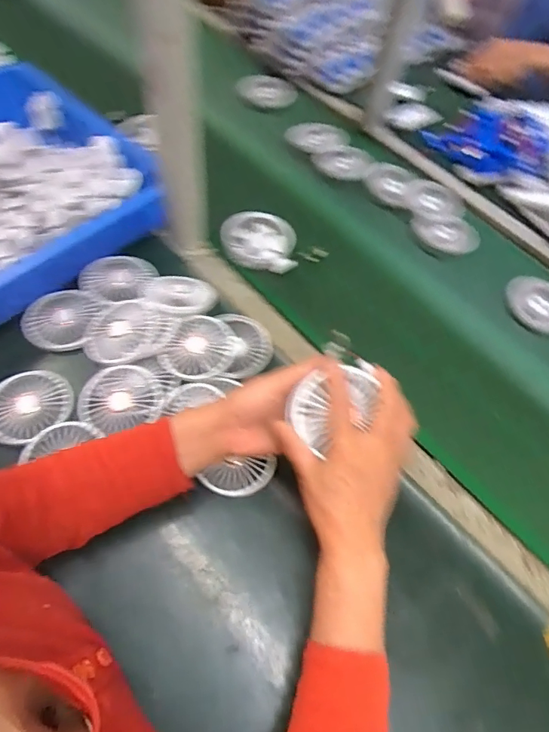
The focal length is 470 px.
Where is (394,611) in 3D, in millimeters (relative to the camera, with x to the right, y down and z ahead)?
(117, 239, 458)

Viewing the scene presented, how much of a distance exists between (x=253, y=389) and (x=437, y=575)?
10.37 inches

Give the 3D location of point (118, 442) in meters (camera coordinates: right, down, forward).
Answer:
(-0.148, 0.072, 0.445)

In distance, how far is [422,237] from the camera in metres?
0.746

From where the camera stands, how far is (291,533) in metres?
0.500

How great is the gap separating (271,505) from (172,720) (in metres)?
0.206

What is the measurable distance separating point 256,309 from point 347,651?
0.415 meters

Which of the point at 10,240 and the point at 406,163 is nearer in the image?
the point at 10,240

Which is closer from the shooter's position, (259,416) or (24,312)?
(259,416)

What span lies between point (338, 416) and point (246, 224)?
385 mm

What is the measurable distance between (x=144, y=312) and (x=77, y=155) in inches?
10.85

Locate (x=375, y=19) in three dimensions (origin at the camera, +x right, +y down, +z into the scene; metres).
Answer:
(0.223, -0.759, 1.035)

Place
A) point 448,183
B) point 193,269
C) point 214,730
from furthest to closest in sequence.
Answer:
point 448,183
point 193,269
point 214,730

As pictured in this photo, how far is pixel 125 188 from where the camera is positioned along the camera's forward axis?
25.55 inches

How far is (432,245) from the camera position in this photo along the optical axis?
74.1 cm

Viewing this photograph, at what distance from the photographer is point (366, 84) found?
0.924 metres

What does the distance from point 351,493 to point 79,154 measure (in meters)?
0.592

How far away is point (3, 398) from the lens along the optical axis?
52.3 cm

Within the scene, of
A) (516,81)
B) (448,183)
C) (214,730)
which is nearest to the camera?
(214,730)

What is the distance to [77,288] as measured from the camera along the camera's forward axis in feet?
2.020

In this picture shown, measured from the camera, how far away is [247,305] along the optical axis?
641 millimetres

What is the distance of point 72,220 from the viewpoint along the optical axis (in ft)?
1.915
